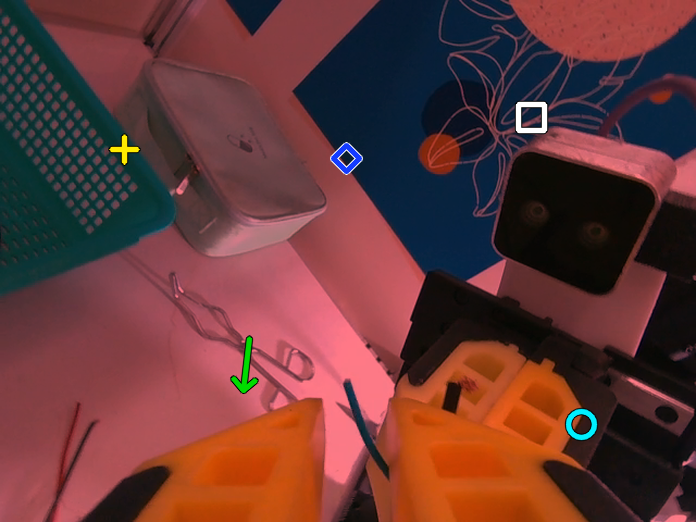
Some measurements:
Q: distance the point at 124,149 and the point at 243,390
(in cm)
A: 27.9 centimeters
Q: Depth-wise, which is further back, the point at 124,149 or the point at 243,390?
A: the point at 243,390
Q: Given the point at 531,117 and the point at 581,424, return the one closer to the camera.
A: the point at 581,424
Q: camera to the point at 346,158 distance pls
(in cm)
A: 69.9 centimeters
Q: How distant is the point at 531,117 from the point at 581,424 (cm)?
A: 56.2 centimeters
